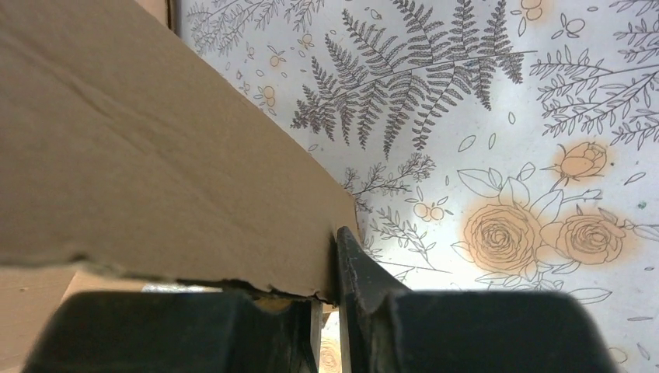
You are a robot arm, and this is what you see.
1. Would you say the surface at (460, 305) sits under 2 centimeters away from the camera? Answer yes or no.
no
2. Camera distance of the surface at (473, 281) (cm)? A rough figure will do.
20 centimeters
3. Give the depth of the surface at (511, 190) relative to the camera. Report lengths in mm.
184 millimeters
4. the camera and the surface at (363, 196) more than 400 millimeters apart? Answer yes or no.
no
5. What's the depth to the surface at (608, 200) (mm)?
162 millimeters
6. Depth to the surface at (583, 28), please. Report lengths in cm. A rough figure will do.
16 centimeters
